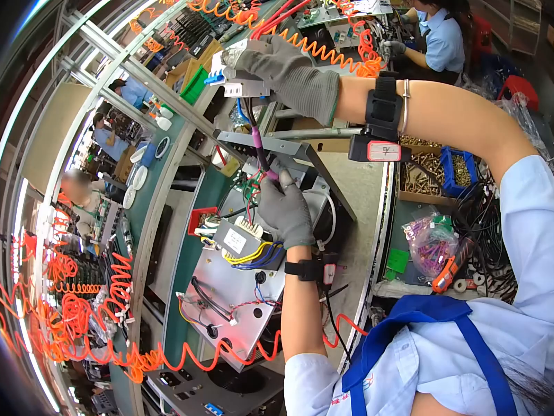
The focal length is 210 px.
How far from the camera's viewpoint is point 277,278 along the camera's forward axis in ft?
1.439

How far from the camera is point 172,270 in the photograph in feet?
3.538

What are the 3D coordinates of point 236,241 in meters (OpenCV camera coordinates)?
(-0.075, 0.062, 0.388)

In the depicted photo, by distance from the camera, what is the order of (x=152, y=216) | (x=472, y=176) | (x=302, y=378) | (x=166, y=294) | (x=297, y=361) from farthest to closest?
(x=166, y=294)
(x=152, y=216)
(x=472, y=176)
(x=297, y=361)
(x=302, y=378)

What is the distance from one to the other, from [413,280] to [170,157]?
895 millimetres

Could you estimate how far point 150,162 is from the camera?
0.733m

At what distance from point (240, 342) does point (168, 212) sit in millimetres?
1000

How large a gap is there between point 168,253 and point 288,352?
1.069 meters

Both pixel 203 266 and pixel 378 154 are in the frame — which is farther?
pixel 203 266

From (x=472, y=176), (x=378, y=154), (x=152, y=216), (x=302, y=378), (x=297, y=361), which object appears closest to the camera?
(x=378, y=154)

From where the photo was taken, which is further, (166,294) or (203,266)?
(166,294)

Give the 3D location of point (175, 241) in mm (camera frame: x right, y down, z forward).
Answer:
(-585, 193, 1117)

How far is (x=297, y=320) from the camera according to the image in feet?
1.015

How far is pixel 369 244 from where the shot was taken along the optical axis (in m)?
0.634

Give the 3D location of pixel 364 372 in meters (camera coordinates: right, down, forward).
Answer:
(0.104, 0.211, 0.193)

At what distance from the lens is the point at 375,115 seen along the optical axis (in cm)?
17.7

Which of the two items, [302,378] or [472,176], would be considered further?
[472,176]

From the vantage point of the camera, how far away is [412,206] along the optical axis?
583 mm

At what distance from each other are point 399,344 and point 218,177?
3.398 feet

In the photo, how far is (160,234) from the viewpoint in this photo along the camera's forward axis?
1188 mm

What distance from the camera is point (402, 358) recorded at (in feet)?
0.566

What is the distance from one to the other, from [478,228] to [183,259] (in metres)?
1.292

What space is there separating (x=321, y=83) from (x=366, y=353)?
0.333 metres
